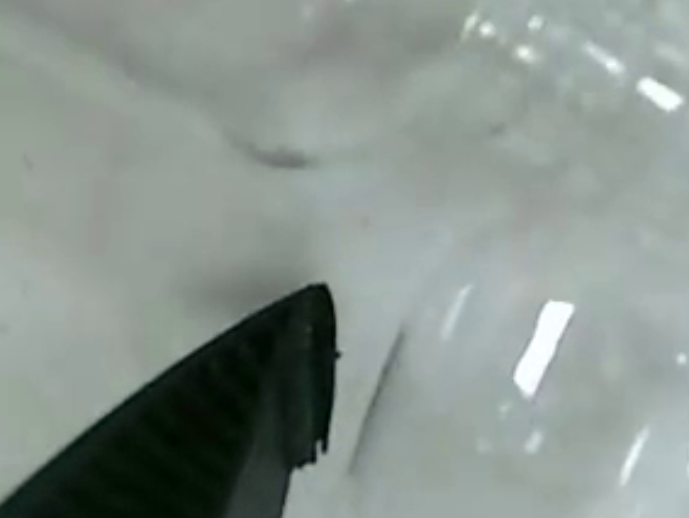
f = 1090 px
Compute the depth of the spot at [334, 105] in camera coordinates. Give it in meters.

~0.117 m

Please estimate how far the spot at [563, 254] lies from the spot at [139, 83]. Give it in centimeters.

~5.1 cm

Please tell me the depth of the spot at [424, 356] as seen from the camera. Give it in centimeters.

~13.0 cm

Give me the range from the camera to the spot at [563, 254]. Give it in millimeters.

~124 mm

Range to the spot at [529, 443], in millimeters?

~134 mm

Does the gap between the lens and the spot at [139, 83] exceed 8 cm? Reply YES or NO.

YES

